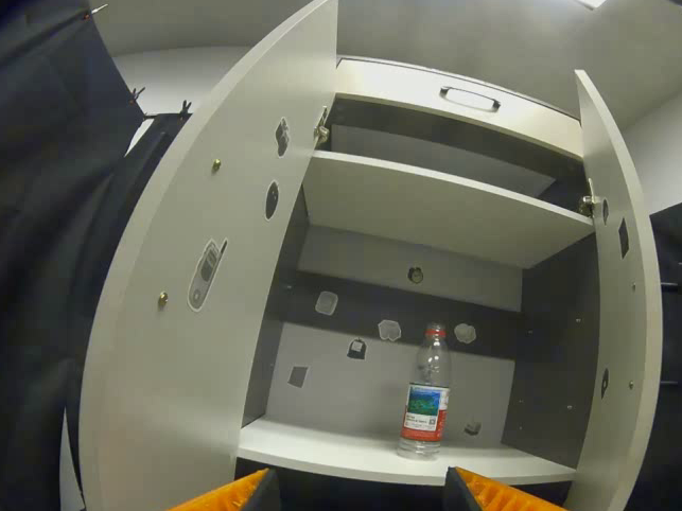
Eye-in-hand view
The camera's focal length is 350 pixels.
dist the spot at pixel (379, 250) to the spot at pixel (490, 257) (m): 0.235
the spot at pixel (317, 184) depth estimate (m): 0.540
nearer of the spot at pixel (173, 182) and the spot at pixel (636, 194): spot at pixel (173, 182)
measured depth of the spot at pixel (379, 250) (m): 0.699
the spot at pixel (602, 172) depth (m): 0.425
